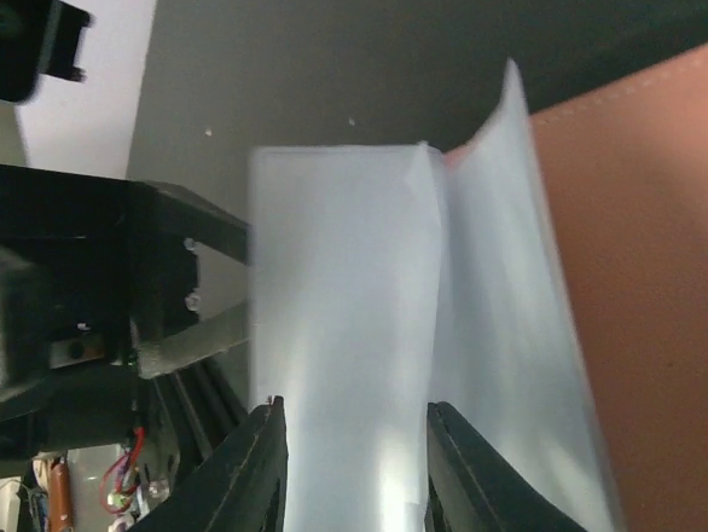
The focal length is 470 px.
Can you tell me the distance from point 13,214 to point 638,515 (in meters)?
0.161

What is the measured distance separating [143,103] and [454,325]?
0.463 metres

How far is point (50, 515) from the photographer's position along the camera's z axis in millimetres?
610

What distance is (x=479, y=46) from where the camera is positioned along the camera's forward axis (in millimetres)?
127

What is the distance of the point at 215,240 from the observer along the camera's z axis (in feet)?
0.453

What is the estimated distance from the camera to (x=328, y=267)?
0.469 ft

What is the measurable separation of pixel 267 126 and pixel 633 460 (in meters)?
0.198

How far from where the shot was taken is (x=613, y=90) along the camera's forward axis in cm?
9.8

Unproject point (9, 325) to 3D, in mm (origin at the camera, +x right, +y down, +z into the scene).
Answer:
(-44, 8, 59)

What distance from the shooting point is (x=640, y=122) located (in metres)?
0.093

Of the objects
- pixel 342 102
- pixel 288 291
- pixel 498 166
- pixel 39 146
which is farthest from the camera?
pixel 39 146

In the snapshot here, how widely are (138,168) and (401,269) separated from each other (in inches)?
16.14

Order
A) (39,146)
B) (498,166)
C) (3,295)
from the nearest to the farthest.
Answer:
(3,295), (498,166), (39,146)

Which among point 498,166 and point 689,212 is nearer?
point 689,212

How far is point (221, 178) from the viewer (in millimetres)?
273

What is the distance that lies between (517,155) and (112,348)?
14.3 centimetres

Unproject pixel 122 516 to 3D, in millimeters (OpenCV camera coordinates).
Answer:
(-177, 192, 353)

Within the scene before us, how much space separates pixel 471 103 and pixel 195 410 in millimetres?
224

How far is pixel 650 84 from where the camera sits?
0.302 feet

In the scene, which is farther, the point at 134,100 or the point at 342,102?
the point at 134,100

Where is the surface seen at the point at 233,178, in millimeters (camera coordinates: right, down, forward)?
(-66, -48, 257)

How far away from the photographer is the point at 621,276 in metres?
0.094

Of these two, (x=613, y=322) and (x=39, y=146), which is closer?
(x=613, y=322)
